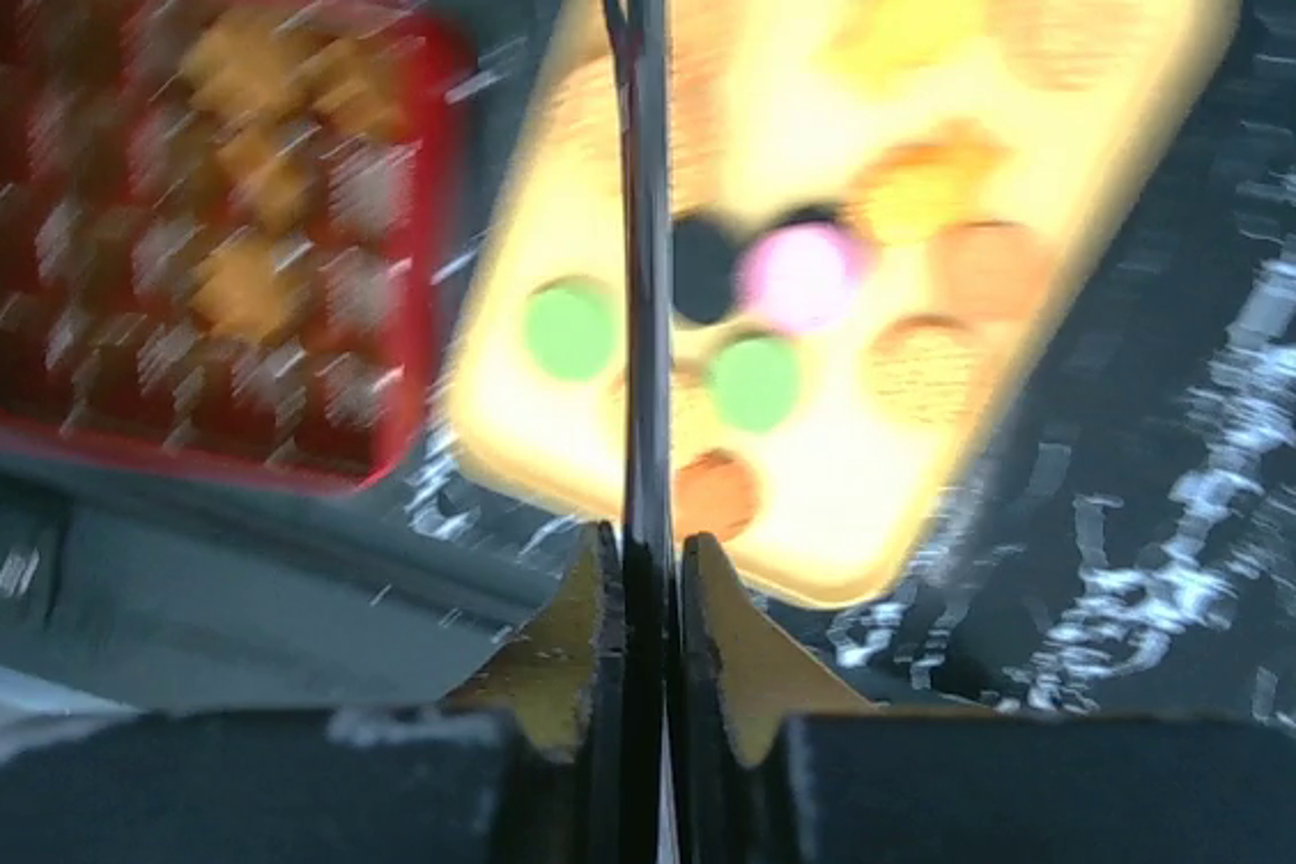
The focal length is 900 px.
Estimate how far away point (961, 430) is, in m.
0.392
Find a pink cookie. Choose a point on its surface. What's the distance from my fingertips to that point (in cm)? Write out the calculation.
Where the fingertips would meet: pixel (660, 550), depth ≈ 14.9 cm
Pink cookie: pixel (803, 272), depth ≈ 36.3 cm
Ahead = object depth − fingertip depth = 36.3 − 14.9 = 21.4 cm
Right of the fingertips ≈ 5.5 cm
Down from the fingertips ≈ -8.4 cm
Total distance = √(ahead² + right² + down²) = √(21.4² + 5.5² + (-8.4)²) = 23.6 cm
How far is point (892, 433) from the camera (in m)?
0.400
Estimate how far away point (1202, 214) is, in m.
0.369
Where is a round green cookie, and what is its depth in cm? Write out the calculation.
Position in the image: (757, 371)
Edges: (754, 336), (754, 433)
Span in the image = 433 − 336 = 97 px
True span ≈ 4.2 cm
Depth = focal length × true span ÷ span in the image = 900 × 4.2 ÷ 97 = 39.0 cm
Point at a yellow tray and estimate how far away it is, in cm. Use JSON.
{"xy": [961, 60], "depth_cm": 35.0}
